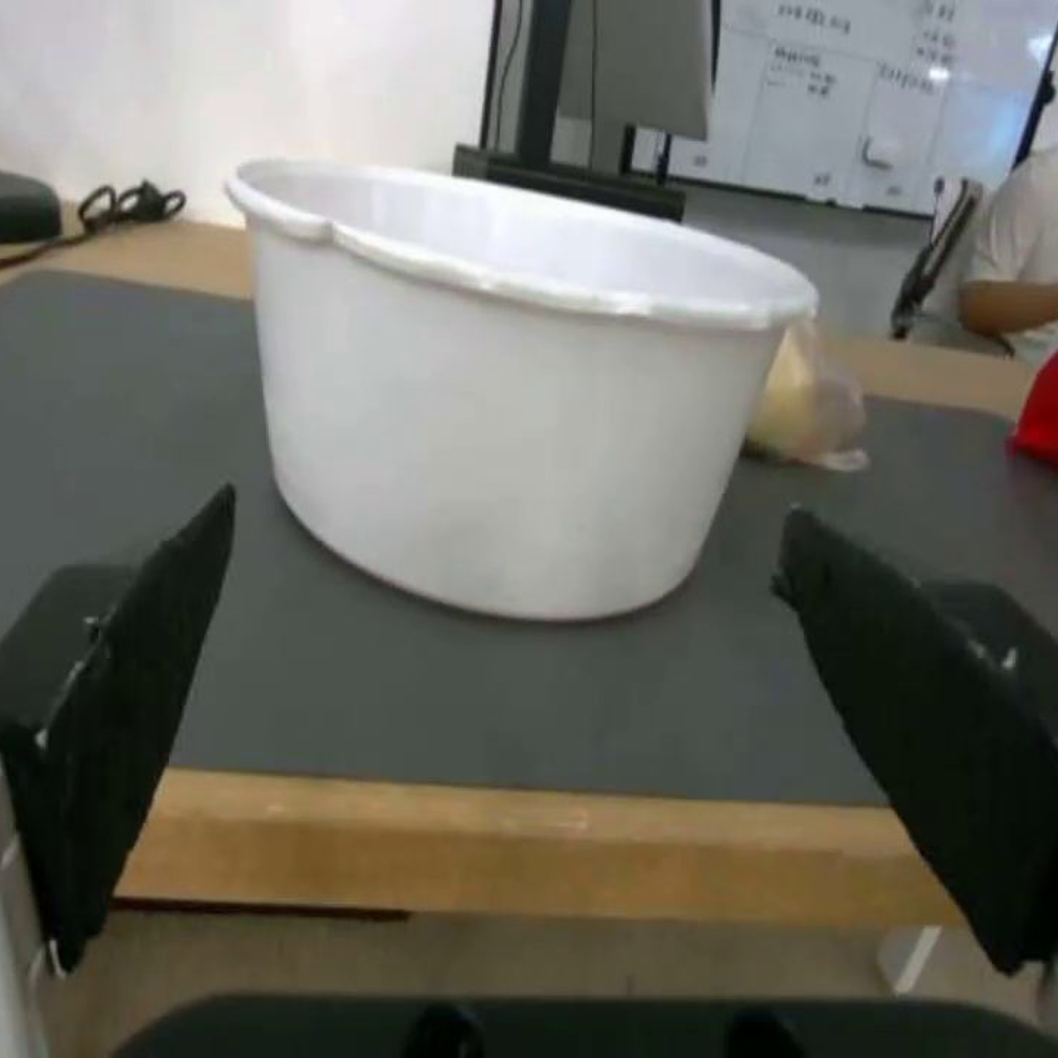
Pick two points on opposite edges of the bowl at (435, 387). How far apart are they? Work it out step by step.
True size ~ 16.9 cm
Opposite edges: (259, 349), (737, 452)
Apparent size = sqrt((737 - 259)**2 + (452 - 349)**2) = 489 px
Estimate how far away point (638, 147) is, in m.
2.47
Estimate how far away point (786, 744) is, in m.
0.22
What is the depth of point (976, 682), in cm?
8.1
